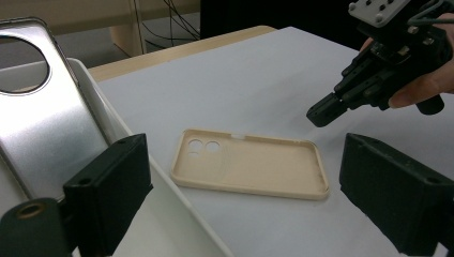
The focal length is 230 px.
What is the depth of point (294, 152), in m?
0.288
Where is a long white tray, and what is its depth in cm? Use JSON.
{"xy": [177, 213], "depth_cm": 14.5}
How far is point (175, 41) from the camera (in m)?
2.132
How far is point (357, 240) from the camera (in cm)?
21.0
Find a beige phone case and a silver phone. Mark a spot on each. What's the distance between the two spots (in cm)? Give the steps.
Beige phone case: at (252, 163), depth ≈ 26.9 cm
Silver phone: at (48, 129), depth ≈ 21.9 cm
Difference across the image ≈ 20.3 cm
Depth difference = 26.9 − 21.9 = 5.0 cm
Straight-line distance = √(difference across the image² + depth difference²) = √(20.3² + 5.0²) = 20.9 cm
